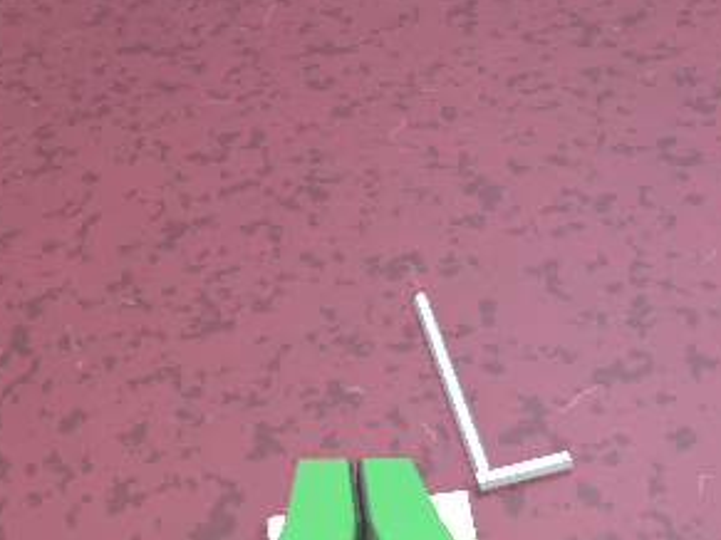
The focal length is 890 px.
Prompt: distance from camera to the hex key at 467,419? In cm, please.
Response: 25.6 cm

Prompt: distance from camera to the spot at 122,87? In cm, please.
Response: 39.0 cm

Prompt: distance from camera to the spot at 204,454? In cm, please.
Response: 26.4 cm

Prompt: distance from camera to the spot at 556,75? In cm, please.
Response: 35.6 cm

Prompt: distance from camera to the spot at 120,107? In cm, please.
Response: 38.0 cm

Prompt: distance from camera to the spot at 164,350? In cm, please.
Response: 29.0 cm

